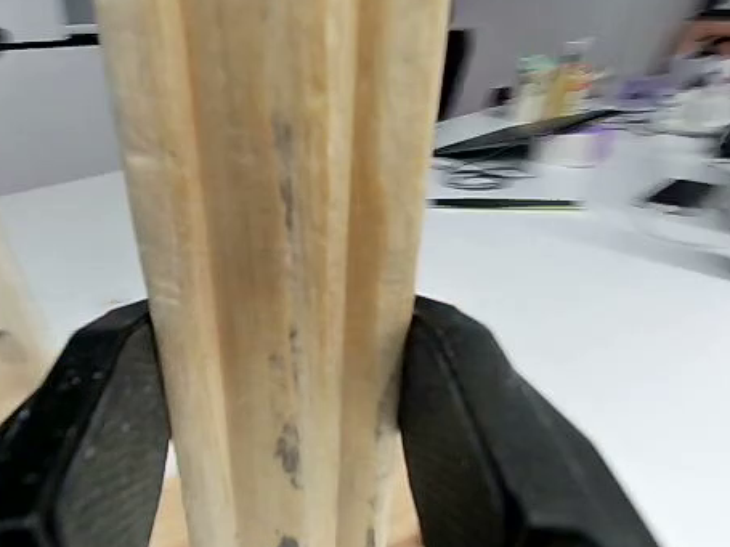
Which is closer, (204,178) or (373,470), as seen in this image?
(204,178)

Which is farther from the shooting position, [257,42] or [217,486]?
[217,486]

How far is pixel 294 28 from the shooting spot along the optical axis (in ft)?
0.194

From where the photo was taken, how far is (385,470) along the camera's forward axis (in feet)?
0.305

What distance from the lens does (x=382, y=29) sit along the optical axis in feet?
0.203

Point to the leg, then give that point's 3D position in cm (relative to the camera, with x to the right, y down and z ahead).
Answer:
[279,230], at (-1.2, -0.6, 6.8)

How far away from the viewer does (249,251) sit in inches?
2.70

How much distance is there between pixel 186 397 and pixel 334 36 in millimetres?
59

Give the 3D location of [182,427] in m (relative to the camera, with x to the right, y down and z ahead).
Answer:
(-0.032, 0.027, 0.082)

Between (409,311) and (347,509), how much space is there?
45mm

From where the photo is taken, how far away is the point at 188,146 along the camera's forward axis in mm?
63

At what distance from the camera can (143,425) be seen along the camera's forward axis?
0.071 metres

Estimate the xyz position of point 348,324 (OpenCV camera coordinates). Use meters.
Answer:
(-0.003, 0.008, 0.076)

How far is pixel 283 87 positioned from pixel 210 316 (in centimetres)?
3.5

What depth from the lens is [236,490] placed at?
0.091 meters

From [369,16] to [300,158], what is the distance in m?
0.019

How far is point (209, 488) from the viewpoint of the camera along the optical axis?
0.089m
